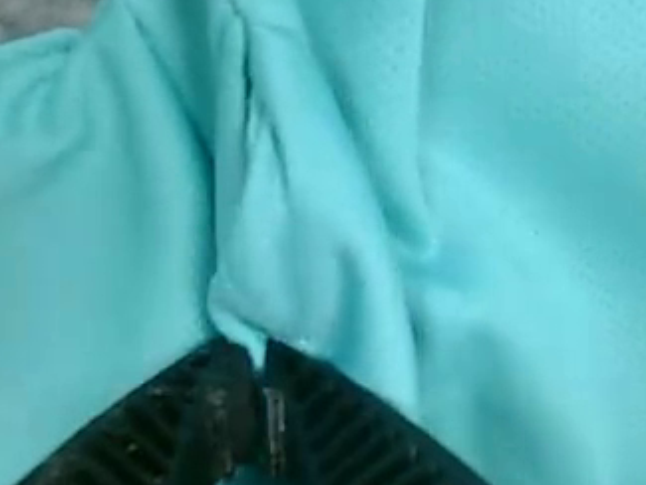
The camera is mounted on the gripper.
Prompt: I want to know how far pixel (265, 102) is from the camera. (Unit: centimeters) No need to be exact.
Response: 11 cm.

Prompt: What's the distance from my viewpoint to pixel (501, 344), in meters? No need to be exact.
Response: 0.13 m.

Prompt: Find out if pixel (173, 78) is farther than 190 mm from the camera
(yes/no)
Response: No.

